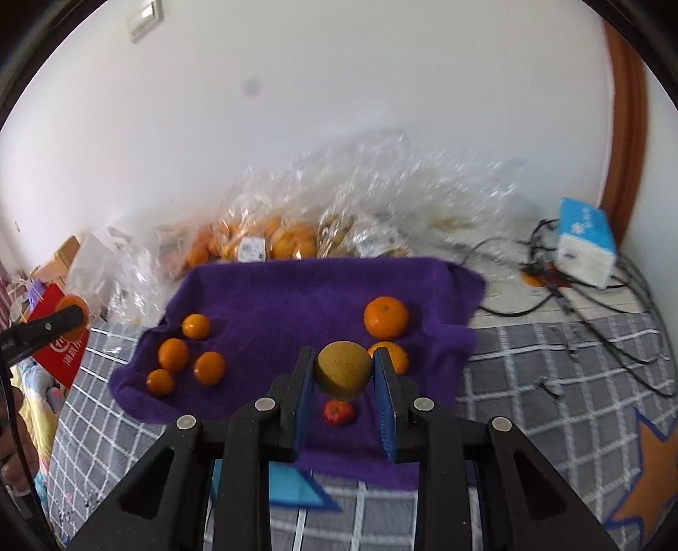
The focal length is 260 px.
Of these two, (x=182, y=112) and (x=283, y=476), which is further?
(x=182, y=112)

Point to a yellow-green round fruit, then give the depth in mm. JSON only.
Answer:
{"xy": [343, 370], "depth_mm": 105}

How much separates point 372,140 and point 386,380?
1.099 ft

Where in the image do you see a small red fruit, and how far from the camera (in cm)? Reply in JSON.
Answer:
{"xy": [338, 412], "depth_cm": 18.3}

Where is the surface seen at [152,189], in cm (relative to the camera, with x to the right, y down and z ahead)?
(-41.8, -21.7, 42.7)

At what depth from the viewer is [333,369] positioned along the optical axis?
10.5 centimetres

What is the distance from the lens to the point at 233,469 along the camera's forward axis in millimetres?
49

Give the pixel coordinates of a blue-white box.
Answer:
(587,242)

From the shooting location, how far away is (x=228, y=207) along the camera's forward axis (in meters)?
0.374

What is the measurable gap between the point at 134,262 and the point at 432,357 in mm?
471

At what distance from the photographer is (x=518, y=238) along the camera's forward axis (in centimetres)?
31.7

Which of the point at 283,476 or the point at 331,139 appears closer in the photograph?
the point at 283,476

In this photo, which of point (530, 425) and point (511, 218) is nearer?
point (530, 425)

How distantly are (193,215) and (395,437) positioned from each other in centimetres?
54.8

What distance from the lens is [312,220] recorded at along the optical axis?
367 millimetres

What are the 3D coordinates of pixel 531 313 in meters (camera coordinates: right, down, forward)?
(0.200, 0.027, 0.227)

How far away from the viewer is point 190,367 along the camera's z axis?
25.0 cm

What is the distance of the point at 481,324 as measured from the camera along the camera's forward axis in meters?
0.237

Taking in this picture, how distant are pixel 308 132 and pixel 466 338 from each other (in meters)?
0.345

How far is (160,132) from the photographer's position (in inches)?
13.38

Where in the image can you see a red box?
(64, 348)
